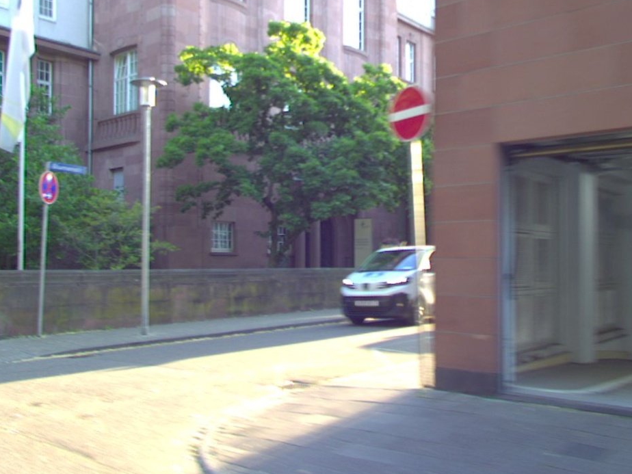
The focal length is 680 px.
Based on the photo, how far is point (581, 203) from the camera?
30.4 feet

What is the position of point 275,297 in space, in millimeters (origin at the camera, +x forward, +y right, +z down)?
(18162, -1063, 1567)

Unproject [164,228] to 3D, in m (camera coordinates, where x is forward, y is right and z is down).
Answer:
(24.05, -5.34, -0.30)

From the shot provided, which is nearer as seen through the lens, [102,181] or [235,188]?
[235,188]

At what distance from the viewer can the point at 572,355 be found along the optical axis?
30.3 ft

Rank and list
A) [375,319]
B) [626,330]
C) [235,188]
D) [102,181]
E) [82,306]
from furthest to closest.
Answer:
[102,181], [235,188], [375,319], [82,306], [626,330]

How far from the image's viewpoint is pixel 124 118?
84.7ft

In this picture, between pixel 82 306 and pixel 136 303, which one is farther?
pixel 136 303

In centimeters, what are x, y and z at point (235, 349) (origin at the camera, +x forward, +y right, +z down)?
(1179, -140, 189)

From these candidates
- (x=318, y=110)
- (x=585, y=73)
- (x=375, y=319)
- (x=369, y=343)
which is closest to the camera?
(x=585, y=73)

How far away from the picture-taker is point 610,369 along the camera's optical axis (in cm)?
895

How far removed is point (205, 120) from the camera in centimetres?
2107

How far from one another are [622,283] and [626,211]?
120cm

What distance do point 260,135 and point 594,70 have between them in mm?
16840

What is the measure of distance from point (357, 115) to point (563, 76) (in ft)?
52.5

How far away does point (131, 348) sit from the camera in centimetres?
1238

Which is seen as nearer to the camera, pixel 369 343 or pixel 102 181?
pixel 369 343

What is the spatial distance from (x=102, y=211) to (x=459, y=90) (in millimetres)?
13207

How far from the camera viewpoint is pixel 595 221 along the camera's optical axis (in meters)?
9.53

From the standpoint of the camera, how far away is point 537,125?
6.52 meters

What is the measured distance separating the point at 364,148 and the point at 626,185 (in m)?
9.27

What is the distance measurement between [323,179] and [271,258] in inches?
345

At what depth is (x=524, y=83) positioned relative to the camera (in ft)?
21.7
